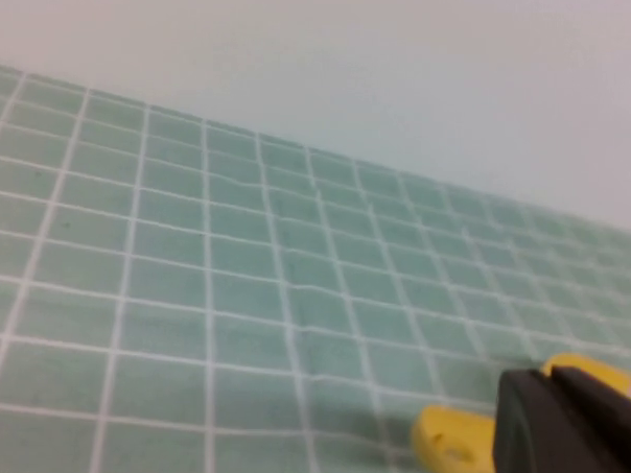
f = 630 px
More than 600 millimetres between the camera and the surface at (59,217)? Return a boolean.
false
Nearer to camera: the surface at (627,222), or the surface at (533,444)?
surface at (533,444)
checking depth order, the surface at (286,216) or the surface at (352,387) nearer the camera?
surface at (352,387)
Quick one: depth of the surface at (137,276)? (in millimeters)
365
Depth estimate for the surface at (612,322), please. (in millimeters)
536
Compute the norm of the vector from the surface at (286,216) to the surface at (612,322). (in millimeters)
291
